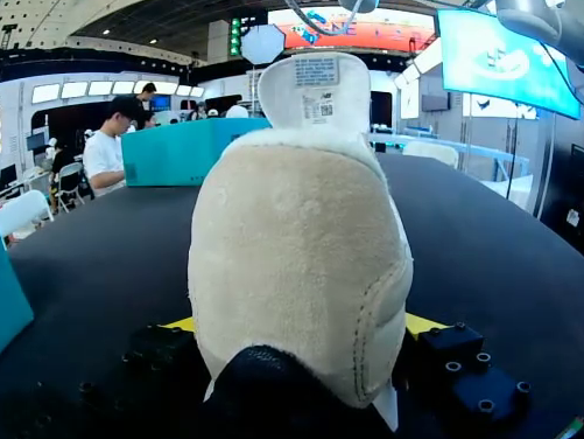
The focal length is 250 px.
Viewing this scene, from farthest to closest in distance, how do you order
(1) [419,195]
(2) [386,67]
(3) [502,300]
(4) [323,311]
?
1. (2) [386,67]
2. (1) [419,195]
3. (3) [502,300]
4. (4) [323,311]

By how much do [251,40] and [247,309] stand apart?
5607 mm

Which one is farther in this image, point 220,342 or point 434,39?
point 434,39

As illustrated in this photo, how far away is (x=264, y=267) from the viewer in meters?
0.063

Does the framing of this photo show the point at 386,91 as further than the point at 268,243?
Yes

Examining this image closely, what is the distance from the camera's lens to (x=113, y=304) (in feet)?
0.523

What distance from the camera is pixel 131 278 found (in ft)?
0.641

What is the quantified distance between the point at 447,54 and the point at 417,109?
499.1 cm

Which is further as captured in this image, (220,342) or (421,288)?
(421,288)

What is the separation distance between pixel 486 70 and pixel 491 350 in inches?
69.30

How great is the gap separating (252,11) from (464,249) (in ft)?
25.237

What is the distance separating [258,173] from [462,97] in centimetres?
569.1

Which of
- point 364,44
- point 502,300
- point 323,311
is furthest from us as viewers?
point 364,44

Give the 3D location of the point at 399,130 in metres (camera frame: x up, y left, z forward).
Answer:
(2.359, -2.790, 5.747)

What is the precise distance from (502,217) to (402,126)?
665.2 centimetres

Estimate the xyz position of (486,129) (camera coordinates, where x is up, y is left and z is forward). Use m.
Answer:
(1.511, -3.182, 2.923)

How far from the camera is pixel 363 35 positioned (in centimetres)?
505.4

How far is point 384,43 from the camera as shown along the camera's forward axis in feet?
16.378

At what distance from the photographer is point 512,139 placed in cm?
235.4

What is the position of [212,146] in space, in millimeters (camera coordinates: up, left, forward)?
(143, 158, 457)

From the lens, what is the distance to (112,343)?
12.2 cm

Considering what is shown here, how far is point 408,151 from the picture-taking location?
64.72 inches

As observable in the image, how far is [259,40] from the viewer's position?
161.76 inches
